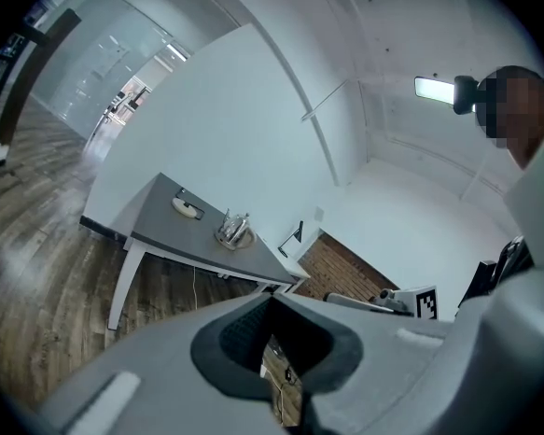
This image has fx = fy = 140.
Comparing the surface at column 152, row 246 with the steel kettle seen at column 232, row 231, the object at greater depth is the steel kettle seen at column 232, row 231.
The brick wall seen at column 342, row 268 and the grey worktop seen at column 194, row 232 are 2.0 m apart.
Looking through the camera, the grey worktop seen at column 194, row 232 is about 0.6 m away.
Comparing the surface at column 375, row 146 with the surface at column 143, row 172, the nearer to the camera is the surface at column 143, row 172.
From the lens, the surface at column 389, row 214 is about 1.7 m away.
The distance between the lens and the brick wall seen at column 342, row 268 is 1.8 m.
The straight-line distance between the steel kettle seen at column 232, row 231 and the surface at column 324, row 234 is 1.9 m.
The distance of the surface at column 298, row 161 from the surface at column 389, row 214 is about 1.5 m.
